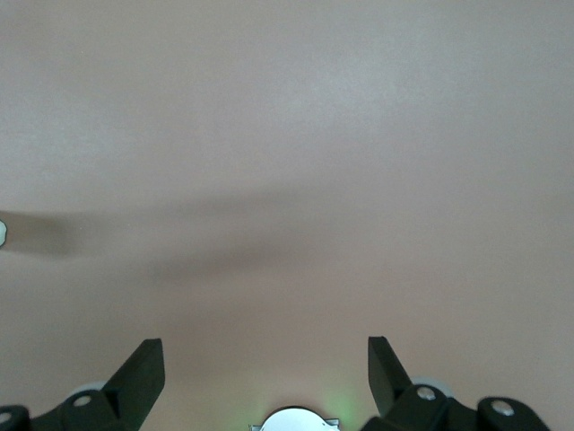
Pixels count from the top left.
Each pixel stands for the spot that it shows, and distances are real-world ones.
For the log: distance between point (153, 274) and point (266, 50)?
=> around 44.0 cm
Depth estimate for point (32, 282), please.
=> around 65.2 cm
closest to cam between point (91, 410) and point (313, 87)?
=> point (91, 410)
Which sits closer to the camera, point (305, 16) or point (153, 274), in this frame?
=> point (305, 16)
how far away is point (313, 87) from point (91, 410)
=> around 54.7 cm
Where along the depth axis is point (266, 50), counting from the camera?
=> around 55.6 cm
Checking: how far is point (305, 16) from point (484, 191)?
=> around 41.8 cm
